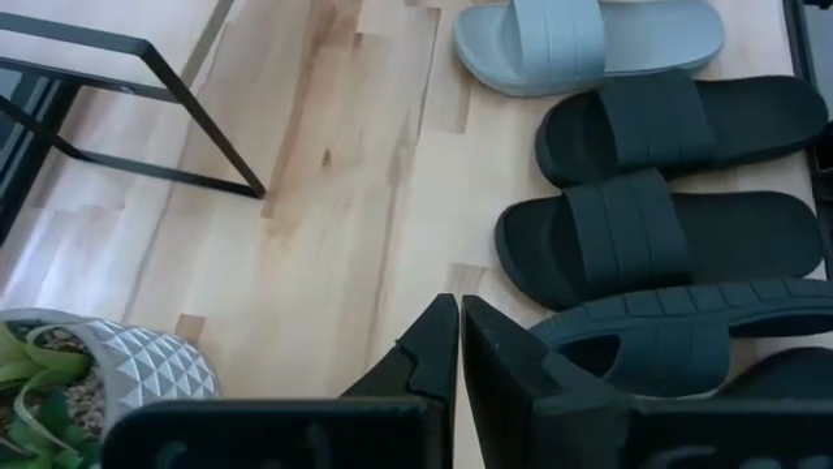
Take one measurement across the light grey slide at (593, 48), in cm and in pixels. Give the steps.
Physical size ≈ 24.8 cm
Edges: (457, 48), (720, 48)
Size in the image = 720 − 457 = 263 px
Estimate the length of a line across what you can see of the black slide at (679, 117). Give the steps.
Physical size ≈ 9.0 cm
Edges: (673, 70), (687, 174)
Size in the image = √((687 − 673)² + (174 − 70)²) = 105 px
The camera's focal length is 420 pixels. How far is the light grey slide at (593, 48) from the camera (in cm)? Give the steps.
Depth = focal length × physical size / size in the image = 420 × 24.8 / 263 = 39.6 cm
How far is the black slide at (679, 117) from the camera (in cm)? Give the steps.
Depth = focal length × physical size / size in the image = 420 × 9.0 / 105 = 36.0 cm
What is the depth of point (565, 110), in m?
0.375
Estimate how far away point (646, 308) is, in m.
0.254
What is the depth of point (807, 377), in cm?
30.3
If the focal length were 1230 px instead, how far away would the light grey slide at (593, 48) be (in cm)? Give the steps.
Depth = focal length × physical size / size in the image = 1230 × 24.8 / 263 = 116.0 cm
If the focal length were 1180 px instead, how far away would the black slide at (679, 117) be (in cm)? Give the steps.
Depth = focal length × physical size / size in the image = 1180 × 9.0 / 105 = 101.1 cm
